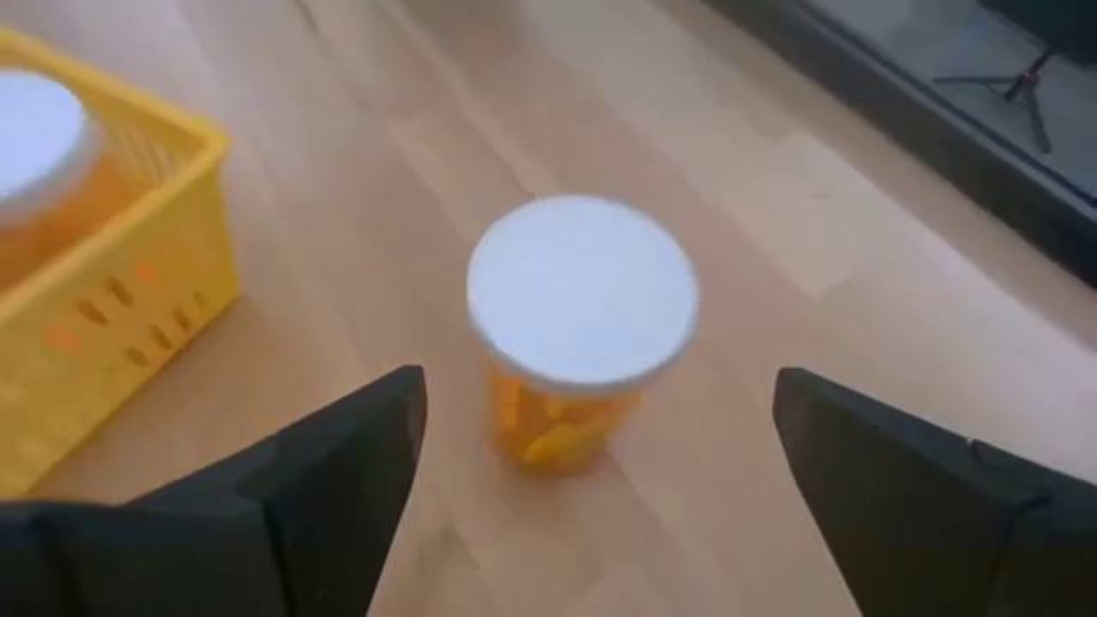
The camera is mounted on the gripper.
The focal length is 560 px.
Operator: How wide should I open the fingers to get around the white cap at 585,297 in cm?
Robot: 4.8 centimetres
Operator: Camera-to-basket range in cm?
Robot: 12.9 centimetres
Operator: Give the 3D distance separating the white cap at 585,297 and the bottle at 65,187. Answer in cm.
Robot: 11.0 centimetres
